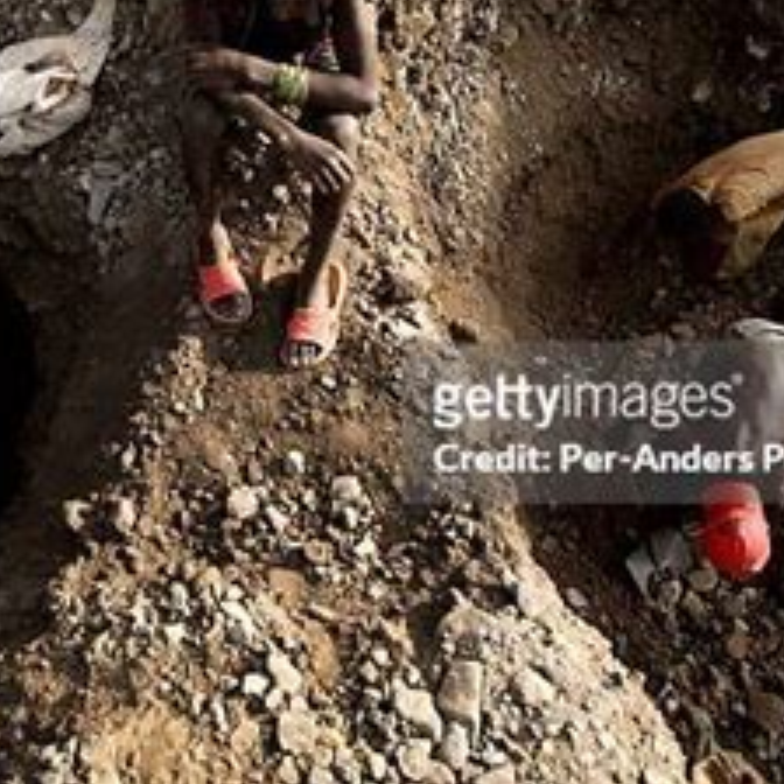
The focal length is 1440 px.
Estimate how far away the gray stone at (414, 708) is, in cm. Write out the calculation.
Opposite edges: (397, 684), (437, 739)
True span: about 14.0 cm
Span in the image = sqrt((437 - 397)^2 + (739 - 684)^2) = 68 px
Depth = focal length * true span / span in the image = 1440 * 14.0 / 68 = 296.5 cm
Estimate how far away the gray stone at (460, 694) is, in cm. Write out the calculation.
Opposite edges: (462, 658), (462, 725)
True span: about 13.7 cm
Span in the image = 725 - 658 = 67 px
Depth = focal length * true span / span in the image = 1440 * 13.7 / 67 = 294.4 cm
